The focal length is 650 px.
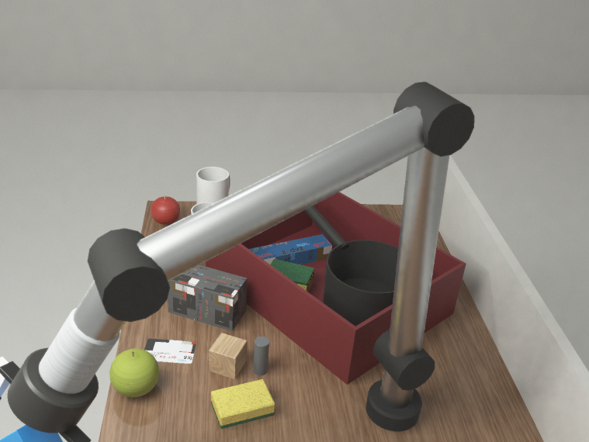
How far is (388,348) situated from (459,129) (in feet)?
1.231

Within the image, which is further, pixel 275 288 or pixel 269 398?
pixel 275 288

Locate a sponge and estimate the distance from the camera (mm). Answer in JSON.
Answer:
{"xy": [242, 403], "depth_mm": 1008}

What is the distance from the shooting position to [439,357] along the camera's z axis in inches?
45.90

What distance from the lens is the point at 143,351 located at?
1.033 metres

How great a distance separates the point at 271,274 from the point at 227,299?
0.288 feet

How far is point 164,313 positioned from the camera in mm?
1214

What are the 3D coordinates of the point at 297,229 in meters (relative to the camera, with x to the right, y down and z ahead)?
(0.007, 0.020, 1.474)

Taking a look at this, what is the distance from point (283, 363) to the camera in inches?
44.33

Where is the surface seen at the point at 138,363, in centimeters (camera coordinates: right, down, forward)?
(-24.0, 21.9, 100.9)

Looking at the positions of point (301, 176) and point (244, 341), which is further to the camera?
point (244, 341)

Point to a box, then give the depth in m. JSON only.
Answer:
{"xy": [296, 250], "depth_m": 1.351}

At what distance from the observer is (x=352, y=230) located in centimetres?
140.5

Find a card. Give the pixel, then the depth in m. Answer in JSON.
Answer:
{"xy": [171, 350], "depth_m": 1.132}

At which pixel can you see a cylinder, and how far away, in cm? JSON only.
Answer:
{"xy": [261, 355], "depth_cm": 107.2}

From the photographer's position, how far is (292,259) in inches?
53.20

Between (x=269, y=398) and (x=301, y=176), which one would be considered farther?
(x=269, y=398)

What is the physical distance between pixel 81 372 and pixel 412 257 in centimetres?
42.8

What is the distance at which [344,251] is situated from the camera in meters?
1.290

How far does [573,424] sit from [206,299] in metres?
0.622

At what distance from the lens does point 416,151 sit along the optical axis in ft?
2.539
